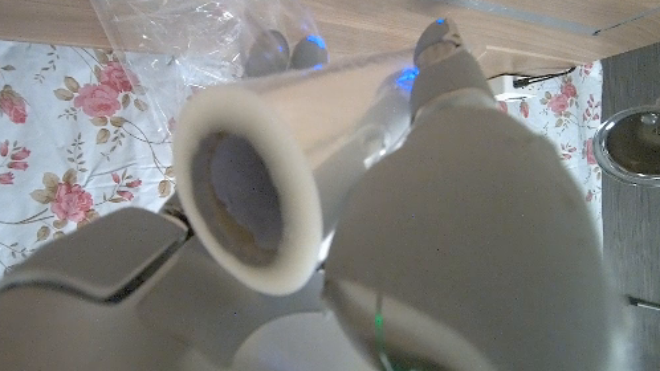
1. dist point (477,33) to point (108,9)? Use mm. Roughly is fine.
The distance is about 547 mm.
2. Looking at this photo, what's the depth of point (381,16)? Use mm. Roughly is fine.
Close to 428 mm.
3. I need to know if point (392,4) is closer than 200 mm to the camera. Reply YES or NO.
NO
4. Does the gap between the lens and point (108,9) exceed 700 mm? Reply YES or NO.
NO
